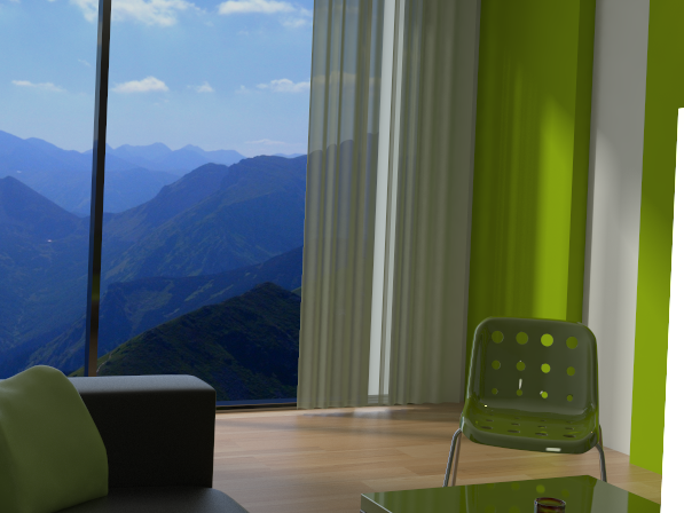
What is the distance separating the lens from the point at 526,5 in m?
5.63

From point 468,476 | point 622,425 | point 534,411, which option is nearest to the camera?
point 534,411

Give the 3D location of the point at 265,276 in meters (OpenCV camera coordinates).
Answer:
(-0.88, 0.23, 11.57)

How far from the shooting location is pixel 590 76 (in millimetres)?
5292

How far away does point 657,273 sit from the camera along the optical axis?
15.6 feet

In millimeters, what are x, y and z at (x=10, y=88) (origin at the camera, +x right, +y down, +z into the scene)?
(-3598, -1821, 10745)

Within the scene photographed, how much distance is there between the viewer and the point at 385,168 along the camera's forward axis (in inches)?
223

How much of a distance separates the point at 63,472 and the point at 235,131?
359 inches

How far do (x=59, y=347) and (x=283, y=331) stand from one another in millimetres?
2520

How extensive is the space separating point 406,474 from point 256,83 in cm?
763

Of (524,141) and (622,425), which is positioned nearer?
(622,425)

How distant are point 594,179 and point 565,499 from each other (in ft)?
8.50

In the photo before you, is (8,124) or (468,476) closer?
(468,476)

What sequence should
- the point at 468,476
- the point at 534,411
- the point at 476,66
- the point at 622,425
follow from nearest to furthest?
1. the point at 534,411
2. the point at 468,476
3. the point at 622,425
4. the point at 476,66

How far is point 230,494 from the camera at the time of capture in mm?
4050

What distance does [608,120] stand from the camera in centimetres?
519

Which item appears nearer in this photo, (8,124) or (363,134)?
(363,134)

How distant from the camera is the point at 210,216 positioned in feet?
37.7

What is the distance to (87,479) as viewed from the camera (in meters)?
2.63

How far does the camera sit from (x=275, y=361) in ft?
38.2

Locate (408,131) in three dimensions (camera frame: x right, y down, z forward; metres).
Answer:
(0.37, -0.71, 5.75)

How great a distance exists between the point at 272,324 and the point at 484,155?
601 centimetres

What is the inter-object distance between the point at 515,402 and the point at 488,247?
2105 mm
